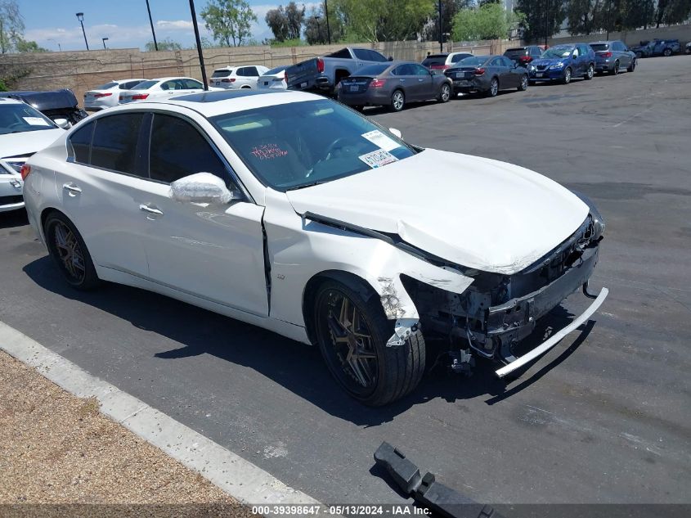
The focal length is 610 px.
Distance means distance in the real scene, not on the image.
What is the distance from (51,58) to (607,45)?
2936 cm

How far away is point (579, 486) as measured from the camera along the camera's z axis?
2.91 metres

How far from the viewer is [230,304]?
4211mm

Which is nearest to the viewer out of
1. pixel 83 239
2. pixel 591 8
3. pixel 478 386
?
pixel 478 386

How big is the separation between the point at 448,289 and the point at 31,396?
9.24 feet

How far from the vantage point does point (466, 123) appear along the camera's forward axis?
1585cm

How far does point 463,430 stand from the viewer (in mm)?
3398

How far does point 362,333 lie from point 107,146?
297cm

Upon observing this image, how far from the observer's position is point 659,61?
41156 millimetres

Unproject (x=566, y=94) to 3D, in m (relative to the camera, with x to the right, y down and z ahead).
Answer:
(7.86, -5.85, 21.78)

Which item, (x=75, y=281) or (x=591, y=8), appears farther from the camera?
(x=591, y=8)

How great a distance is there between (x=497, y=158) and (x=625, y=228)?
4.57 meters

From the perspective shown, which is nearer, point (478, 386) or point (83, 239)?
point (478, 386)

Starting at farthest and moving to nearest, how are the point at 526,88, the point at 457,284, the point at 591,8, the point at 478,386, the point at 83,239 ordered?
1. the point at 591,8
2. the point at 526,88
3. the point at 83,239
4. the point at 478,386
5. the point at 457,284

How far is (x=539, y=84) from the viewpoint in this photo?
27.5 metres

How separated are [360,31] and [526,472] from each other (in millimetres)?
70843

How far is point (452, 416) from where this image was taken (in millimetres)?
3527

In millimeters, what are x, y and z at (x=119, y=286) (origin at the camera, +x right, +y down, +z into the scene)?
(-2195, 262, 5949)

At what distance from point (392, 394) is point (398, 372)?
17 cm

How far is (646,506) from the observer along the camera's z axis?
9.05 feet

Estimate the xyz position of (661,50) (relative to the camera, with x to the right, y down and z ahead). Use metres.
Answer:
(27.30, -18.04, 52.91)

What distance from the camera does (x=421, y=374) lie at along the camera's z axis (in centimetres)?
344

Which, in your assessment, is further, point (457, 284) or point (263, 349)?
point (263, 349)
